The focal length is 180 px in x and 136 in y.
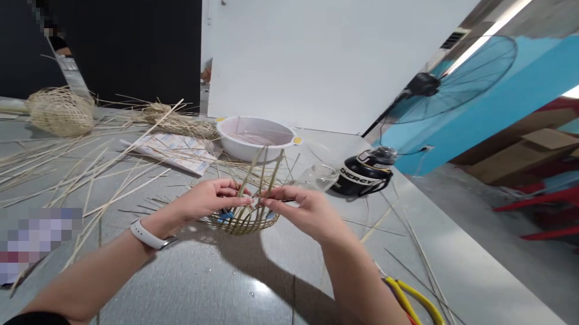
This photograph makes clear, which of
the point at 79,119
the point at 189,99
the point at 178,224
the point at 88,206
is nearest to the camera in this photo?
the point at 178,224

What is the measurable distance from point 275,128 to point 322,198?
0.51m

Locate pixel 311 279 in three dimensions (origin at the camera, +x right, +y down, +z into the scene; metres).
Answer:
(0.042, 0.289, 0.348)

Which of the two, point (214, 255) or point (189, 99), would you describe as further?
point (189, 99)

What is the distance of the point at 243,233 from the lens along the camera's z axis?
30.4 centimetres

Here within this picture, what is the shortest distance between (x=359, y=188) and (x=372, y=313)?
0.43 m

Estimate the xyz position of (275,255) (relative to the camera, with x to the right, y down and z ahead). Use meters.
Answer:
(-0.025, 0.248, 0.361)

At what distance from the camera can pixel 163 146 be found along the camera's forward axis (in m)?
0.55

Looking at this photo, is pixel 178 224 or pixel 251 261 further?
pixel 251 261

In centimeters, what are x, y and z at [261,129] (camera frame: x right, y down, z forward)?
(-10.9, -16.7, 72.8)

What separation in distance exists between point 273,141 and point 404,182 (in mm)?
512

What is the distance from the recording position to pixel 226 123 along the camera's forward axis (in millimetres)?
687

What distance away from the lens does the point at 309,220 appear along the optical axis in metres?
0.24

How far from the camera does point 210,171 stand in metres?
0.51

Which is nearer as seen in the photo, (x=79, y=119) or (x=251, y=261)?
(x=251, y=261)

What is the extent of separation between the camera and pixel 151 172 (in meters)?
0.43

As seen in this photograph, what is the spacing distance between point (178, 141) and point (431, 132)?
258.7cm

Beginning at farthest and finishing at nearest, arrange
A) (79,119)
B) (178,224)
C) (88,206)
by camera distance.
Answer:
(79,119) > (88,206) > (178,224)

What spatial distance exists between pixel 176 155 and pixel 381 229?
0.64 metres

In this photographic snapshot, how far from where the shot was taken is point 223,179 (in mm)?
281

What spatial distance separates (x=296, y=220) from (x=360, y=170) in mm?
382

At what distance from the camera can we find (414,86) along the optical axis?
197.1 cm

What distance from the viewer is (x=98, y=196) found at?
1.002 ft
